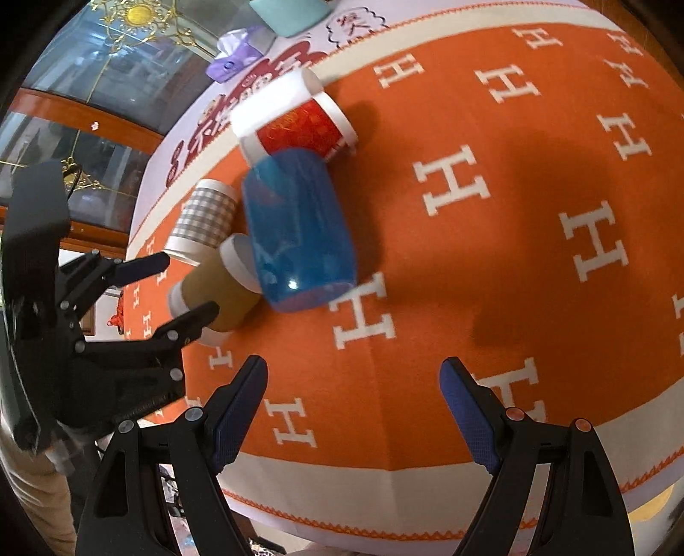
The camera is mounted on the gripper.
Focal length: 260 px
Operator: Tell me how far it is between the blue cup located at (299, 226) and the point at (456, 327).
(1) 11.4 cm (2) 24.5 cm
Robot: (1)
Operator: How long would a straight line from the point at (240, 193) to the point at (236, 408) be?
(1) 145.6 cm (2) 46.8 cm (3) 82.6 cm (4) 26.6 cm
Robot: (4)
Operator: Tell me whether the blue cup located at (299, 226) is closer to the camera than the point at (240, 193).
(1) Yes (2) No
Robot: (1)
